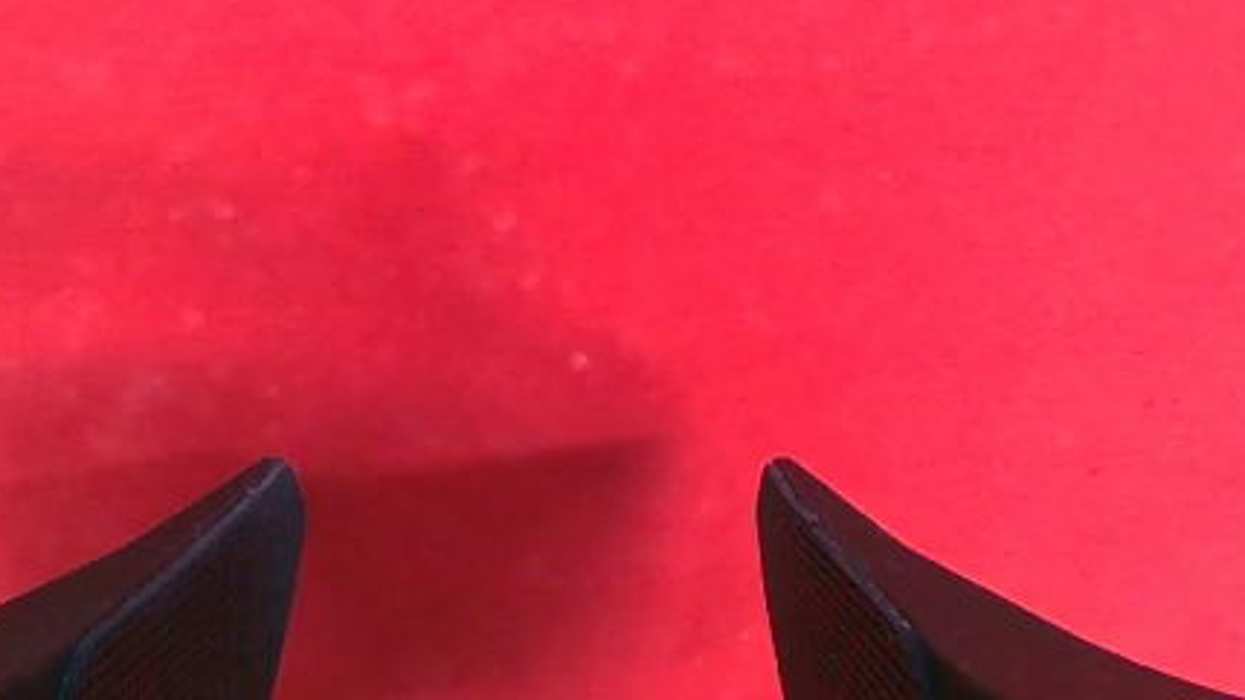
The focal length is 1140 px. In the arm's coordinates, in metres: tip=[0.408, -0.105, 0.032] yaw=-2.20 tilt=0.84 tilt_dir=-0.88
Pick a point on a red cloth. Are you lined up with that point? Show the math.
Red cloth: pixel (520, 82)
Going straight down, the gripper lands at: (498, 464)
Gap right in the image ≈ 0.004 m
Gap up in the image ≈ 0.055 m
Image right, in the arm's axes = (cos(yaw), sin(yaw)) = (cos(-2.20), sin(-2.20)) = (-0.589, -0.808)
Image up, in the arm's axes = (-sin(yaw), cos(yaw)) = (0.808, -0.589)
Move = gap right × image right + gap up × image up = 0.004 × (-0.589, -0.808) + 0.055 × (0.808, -0.589) = (0.042, -0.036) m
Goal = tip + move = (0.408, -0.105) + (0.042, -0.036) = (0.450, -0.141) m
Distance to move = √(0.042² + (-0.036)²) = 0.055 m
Lined up (within 0.02 m)? 0.055 ≥ 0.02, so no
